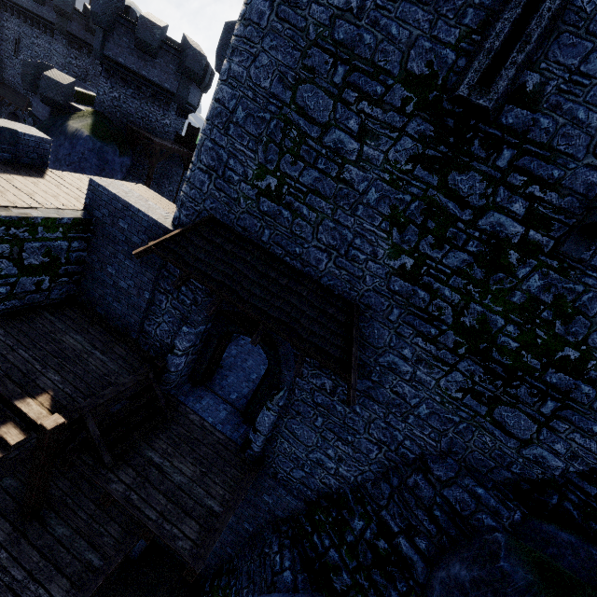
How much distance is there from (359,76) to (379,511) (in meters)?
9.82

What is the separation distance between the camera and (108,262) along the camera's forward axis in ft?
29.2

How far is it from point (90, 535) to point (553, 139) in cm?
1305

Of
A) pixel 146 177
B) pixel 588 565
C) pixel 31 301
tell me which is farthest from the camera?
pixel 146 177

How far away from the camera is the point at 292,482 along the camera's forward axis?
339 inches

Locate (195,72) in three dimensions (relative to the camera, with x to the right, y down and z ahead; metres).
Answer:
(-7.19, -15.77, 20.81)

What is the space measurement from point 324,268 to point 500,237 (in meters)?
3.50

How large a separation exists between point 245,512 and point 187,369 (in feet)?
15.8

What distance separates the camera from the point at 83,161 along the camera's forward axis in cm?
1941

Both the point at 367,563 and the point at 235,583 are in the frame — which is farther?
the point at 235,583

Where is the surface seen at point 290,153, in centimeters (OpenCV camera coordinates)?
(-18, -320, 659)

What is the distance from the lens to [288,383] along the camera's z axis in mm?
7805

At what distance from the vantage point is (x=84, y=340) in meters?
8.44

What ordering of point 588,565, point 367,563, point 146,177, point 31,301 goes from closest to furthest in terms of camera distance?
point 588,565 < point 367,563 < point 31,301 < point 146,177

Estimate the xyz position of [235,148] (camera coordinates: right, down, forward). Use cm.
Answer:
(-147, -350, 697)

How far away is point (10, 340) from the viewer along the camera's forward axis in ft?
24.2

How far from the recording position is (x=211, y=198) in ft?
24.5

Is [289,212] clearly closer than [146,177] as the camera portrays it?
Yes

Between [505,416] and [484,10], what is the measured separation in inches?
299

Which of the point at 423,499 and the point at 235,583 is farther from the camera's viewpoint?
the point at 235,583

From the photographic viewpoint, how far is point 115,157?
20172 millimetres

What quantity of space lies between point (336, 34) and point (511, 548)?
10.1m

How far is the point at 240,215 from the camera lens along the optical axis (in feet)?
24.0
